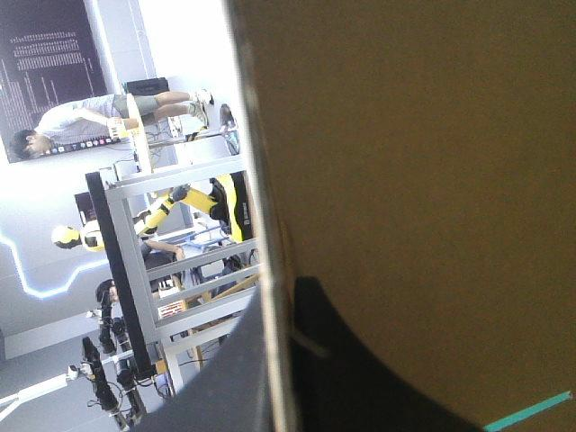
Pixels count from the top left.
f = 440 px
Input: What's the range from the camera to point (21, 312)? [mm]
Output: 4053 millimeters
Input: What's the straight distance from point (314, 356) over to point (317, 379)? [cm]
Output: 0.7 centimeters
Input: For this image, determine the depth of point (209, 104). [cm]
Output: 363.8 centimeters
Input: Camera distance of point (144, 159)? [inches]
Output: 127.4 inches
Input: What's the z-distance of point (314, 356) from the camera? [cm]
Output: 7.9 centimeters
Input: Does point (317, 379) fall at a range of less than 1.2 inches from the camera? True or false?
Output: false
